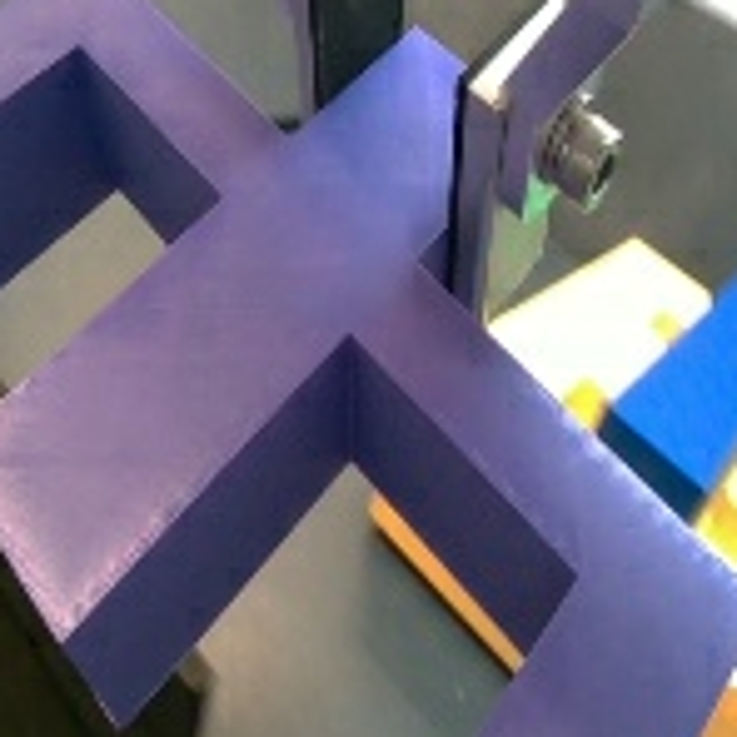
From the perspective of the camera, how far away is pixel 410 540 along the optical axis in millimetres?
290

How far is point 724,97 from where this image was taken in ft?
1.589

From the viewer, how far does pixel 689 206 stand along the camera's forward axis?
1.642 feet

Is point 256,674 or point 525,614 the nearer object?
point 525,614

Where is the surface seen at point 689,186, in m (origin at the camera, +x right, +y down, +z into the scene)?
(0.208, -0.088, 0.500)

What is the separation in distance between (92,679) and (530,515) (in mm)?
63

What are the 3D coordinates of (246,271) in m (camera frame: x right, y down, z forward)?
(-0.019, -0.012, 0.124)

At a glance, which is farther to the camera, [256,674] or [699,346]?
[699,346]

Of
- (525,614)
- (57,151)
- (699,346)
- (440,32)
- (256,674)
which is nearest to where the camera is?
(525,614)

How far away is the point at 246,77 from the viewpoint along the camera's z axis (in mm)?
509

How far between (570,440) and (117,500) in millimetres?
64

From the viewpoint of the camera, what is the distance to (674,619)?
10.2cm

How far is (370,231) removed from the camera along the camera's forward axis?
0.128 meters

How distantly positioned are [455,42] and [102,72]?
0.467 meters

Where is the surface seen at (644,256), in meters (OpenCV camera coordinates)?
(0.155, -0.047, 0.433)

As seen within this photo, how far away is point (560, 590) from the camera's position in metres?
0.109

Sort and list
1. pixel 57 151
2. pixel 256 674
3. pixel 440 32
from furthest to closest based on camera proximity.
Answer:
pixel 440 32 → pixel 256 674 → pixel 57 151

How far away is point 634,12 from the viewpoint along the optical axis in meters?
0.096

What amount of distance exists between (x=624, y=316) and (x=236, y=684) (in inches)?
9.08

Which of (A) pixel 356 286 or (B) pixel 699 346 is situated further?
(B) pixel 699 346

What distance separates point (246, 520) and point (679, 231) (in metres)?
0.453

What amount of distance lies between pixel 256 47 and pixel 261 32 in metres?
0.011

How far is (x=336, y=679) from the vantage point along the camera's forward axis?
9.82 inches
